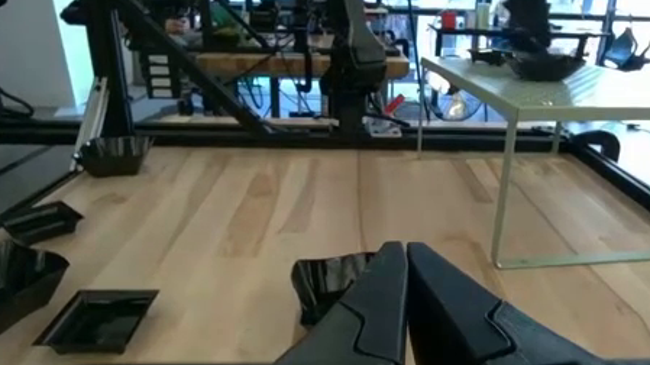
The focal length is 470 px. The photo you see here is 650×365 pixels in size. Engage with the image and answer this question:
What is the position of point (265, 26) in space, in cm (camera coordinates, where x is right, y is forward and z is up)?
(-22.9, 188.9, 61.4)

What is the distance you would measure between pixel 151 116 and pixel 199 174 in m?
0.267

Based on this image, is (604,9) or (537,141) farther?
(604,9)

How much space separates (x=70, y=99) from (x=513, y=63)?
405.3 centimetres

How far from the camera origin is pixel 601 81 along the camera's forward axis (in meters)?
0.482

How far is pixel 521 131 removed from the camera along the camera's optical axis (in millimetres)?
788

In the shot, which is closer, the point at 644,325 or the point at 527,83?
the point at 644,325

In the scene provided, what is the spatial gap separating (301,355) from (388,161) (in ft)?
2.142

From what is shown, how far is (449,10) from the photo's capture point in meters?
3.964

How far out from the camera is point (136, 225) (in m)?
0.519

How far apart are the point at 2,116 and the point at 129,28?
0.270 m

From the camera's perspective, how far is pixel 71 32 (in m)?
3.811

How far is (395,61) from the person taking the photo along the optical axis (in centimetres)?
166.1

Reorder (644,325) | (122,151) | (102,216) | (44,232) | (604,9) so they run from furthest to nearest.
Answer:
(604,9) → (122,151) → (102,216) → (44,232) → (644,325)

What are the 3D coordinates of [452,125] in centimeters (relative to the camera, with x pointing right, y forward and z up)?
(22.3, 80.3, 10.0)

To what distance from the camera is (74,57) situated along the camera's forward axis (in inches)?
151.66

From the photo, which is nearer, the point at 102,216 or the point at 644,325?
the point at 644,325

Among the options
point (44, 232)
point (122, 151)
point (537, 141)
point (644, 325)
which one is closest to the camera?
point (644, 325)

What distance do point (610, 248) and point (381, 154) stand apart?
362 millimetres

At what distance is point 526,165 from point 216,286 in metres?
0.491

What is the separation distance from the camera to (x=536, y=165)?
67.9cm

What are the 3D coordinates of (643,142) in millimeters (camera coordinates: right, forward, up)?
(2620, 3614, 330)

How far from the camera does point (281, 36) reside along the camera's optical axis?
6.062 feet
